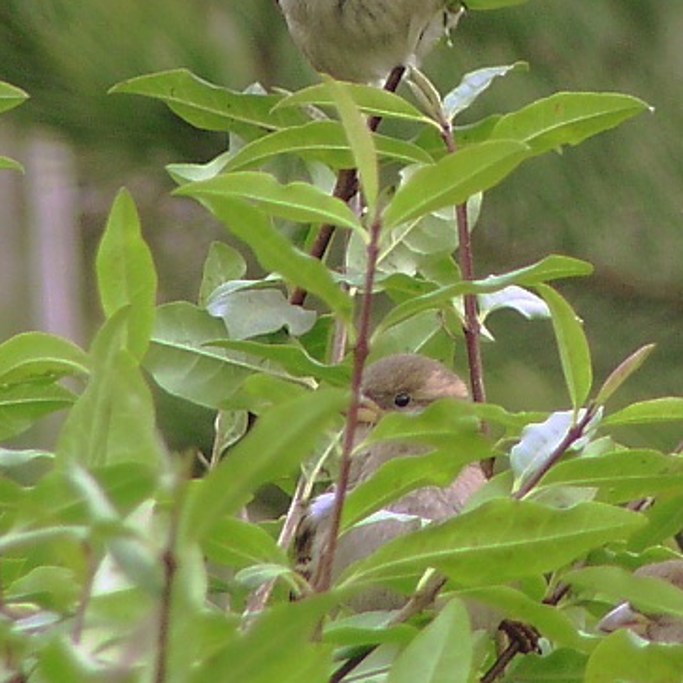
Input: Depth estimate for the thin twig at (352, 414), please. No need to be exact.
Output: Maybe 0.74m.
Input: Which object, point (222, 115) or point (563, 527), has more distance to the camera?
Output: Point (222, 115) is further.
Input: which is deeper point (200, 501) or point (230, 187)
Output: Point (230, 187), I'd say.
